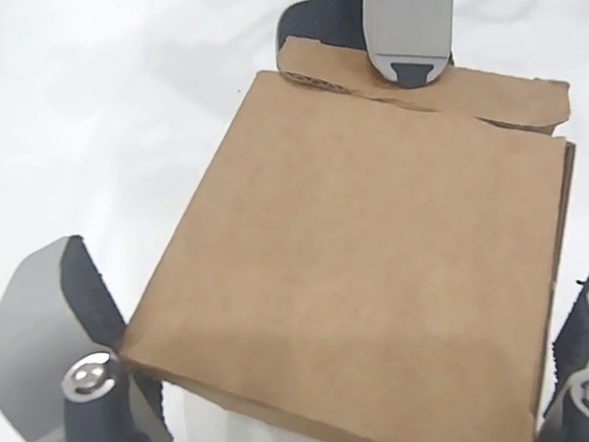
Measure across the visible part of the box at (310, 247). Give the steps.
True size ≈ 8.3 cm
Edge pixels: (178, 226), (552, 288)
Size in pixels = √((552 − 178)² + (288 − 226)²) = 379 px
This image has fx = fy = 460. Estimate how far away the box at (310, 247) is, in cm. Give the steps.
Depth = focal length × true size / size in pixels = 460 × 8.3 / 379 = 10.1 cm
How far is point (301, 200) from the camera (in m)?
0.11
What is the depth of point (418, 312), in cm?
9.6
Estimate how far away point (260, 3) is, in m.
0.26
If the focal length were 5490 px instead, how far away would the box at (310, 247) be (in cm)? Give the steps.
Depth = focal length × true size / size in pixels = 5490 × 8.3 / 379 = 120.2 cm
